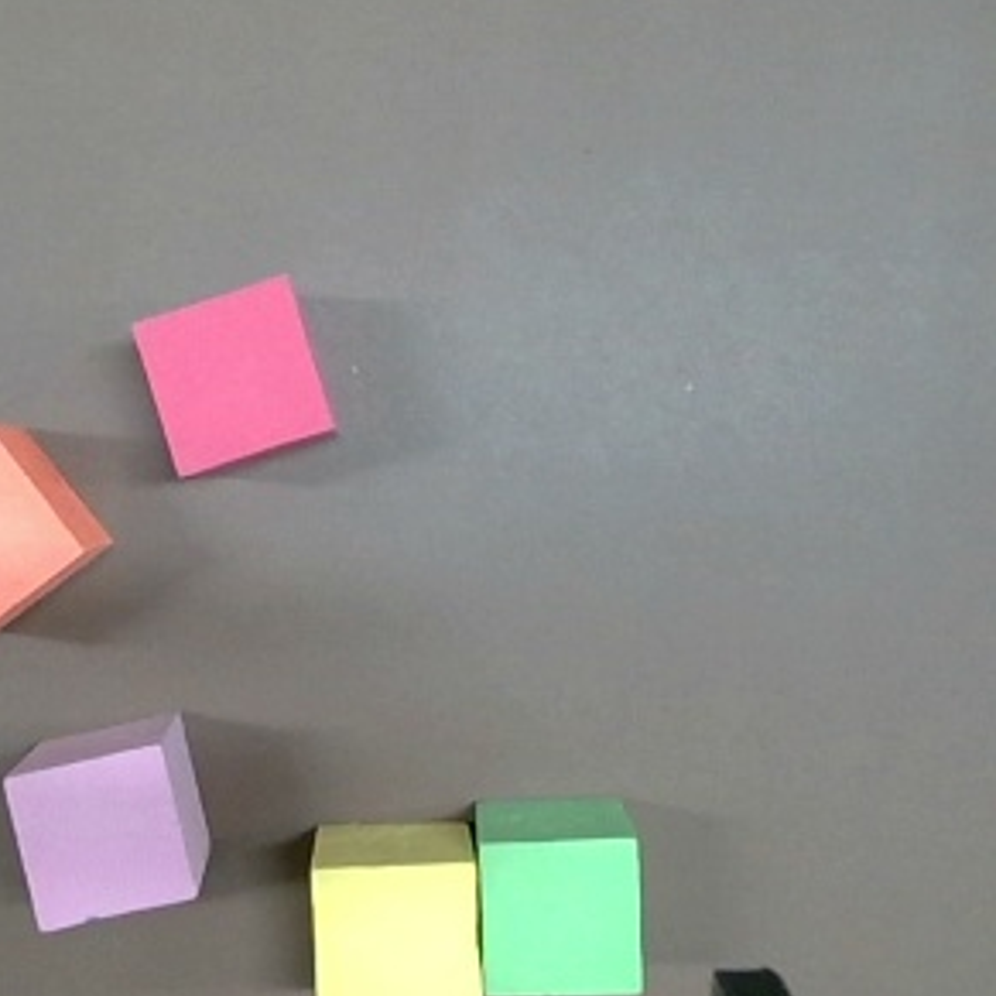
Before I do anything, I need to know how wide the green cube is. I need it in millimeters. Roughly is fine. Answer: 57
